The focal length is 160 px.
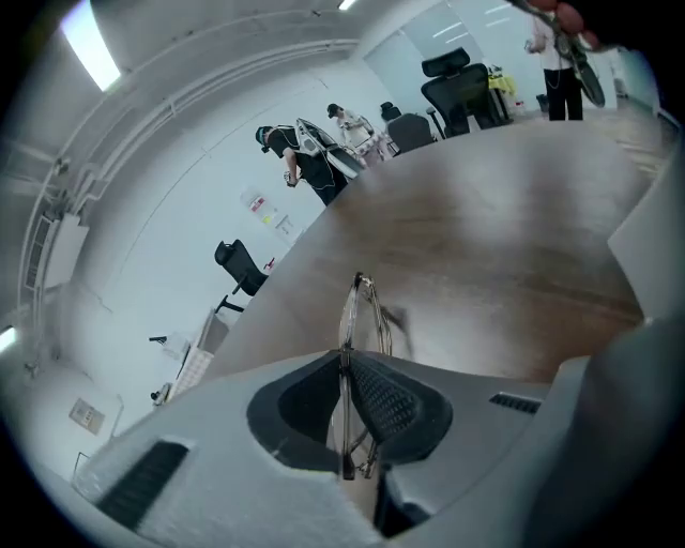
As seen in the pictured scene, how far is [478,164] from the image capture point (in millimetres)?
199

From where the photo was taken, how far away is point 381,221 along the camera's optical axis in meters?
0.28

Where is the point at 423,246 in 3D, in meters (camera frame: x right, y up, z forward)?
(0.099, 0.030, 0.184)

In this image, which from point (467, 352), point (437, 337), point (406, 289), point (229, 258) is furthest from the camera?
point (229, 258)

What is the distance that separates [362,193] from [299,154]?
1201mm

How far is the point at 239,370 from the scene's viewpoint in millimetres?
283

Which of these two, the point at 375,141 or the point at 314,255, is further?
the point at 375,141

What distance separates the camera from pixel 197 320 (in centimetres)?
167.7

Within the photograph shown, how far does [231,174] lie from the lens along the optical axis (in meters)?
1.66

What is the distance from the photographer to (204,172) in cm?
147.9

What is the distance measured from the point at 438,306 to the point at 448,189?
199mm

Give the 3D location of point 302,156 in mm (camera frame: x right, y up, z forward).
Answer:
(-350, 1009, 1234)

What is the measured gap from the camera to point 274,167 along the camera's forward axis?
1.91 metres

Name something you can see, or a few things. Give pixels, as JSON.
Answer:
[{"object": "thin-framed glasses", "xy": [352, 317]}]

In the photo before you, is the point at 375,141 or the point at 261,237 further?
the point at 261,237

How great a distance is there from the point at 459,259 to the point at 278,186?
93.73 inches

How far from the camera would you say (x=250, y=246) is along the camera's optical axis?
1941 millimetres

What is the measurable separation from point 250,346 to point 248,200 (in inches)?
78.24
